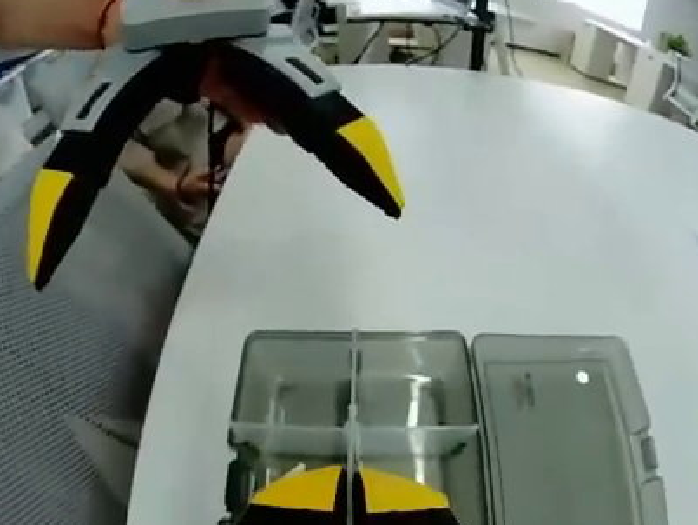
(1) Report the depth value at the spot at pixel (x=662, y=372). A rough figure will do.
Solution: 20 cm from the camera.
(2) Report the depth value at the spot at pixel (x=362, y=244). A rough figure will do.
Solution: 30 cm from the camera.
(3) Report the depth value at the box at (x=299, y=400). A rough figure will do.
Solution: 20 cm from the camera.
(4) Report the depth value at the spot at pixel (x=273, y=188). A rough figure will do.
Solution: 36 cm from the camera.
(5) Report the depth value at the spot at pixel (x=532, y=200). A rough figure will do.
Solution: 34 cm from the camera.
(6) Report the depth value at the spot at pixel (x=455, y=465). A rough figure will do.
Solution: 16 cm from the camera.
